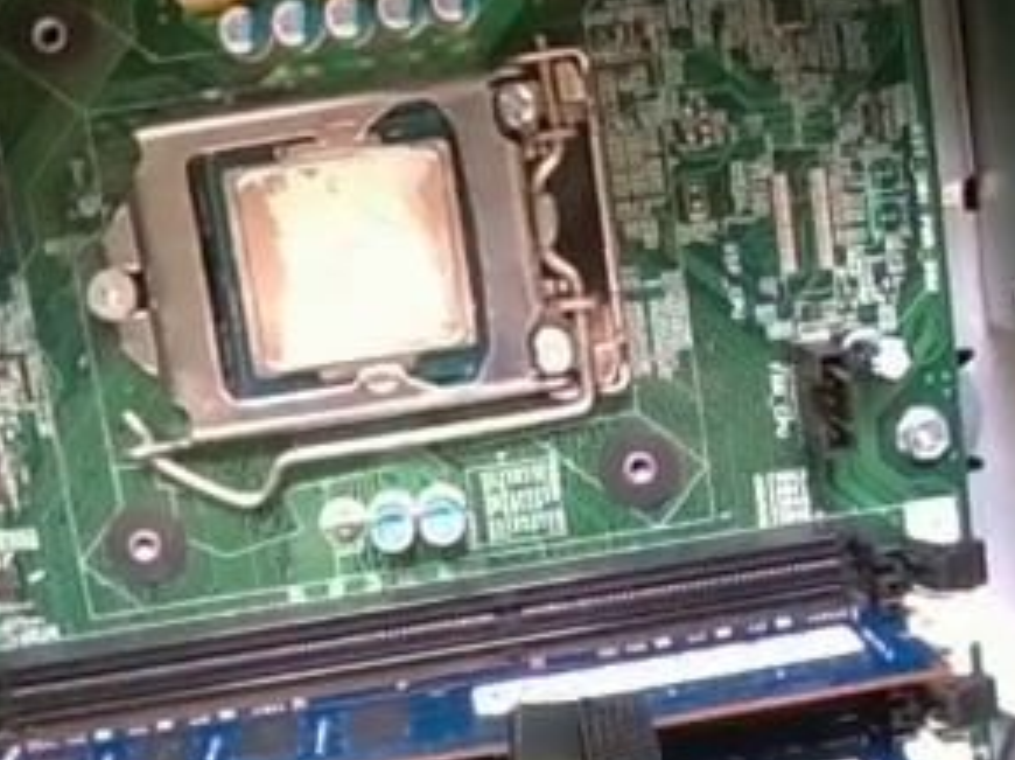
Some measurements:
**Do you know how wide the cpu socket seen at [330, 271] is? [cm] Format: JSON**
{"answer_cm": 5.1}

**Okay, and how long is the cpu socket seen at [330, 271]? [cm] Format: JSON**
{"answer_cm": 7.3}

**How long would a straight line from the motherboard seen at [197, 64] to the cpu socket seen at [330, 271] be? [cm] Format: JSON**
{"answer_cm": 3.5}

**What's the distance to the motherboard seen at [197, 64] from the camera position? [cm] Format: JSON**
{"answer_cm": 19.6}

